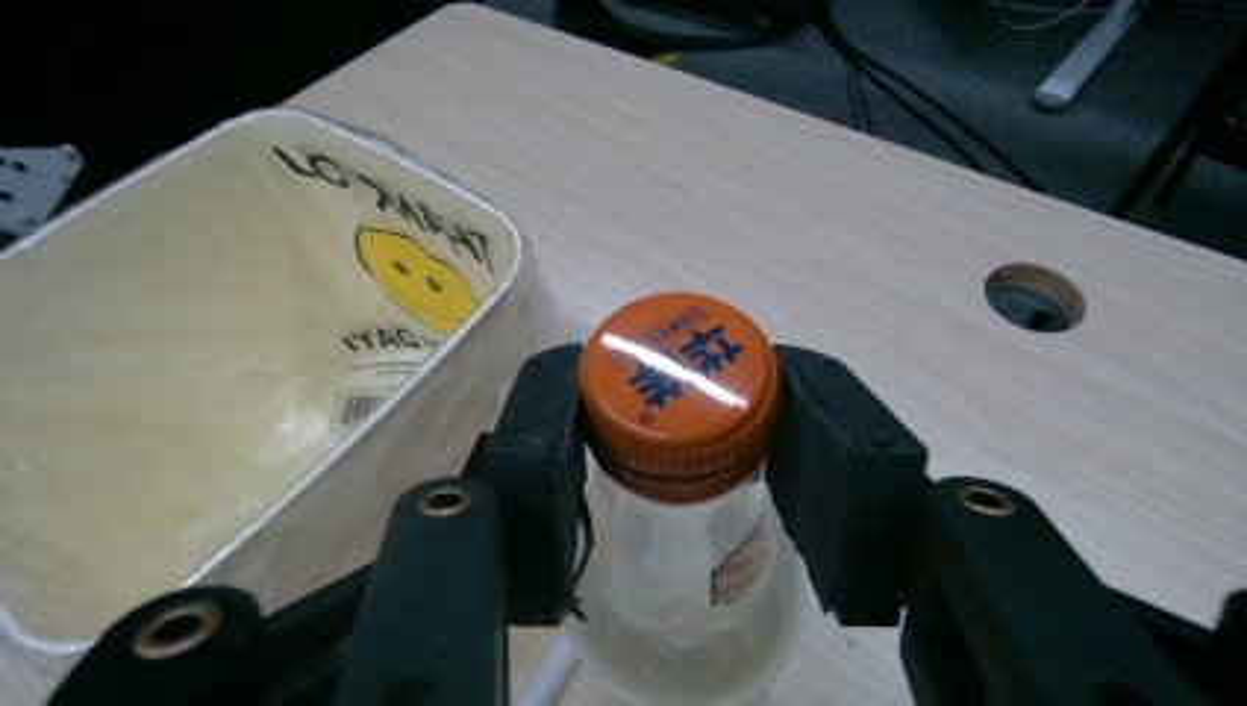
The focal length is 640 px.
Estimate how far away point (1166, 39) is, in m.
1.47
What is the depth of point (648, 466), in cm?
8.3
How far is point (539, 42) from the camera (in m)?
0.54
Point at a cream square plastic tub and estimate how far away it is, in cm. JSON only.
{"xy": [277, 316], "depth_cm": 29.8}
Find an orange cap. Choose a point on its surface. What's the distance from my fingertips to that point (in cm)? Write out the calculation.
Where the fingertips would meet: pixel (672, 389), depth ≈ 11.2 cm
Orange cap: pixel (707, 383), depth ≈ 8.6 cm
Ahead = object depth - fingertip depth = 8.6 - 11.2 = -2.6 cm
Right of the fingertips ≈ 0.3 cm
Down from the fingertips ≈ -0.2 cm
Straight-line distance = √(ahead² + right² + down²) = √((-2.6)² + 0.3² + (-0.2)²) = 2.6 cm
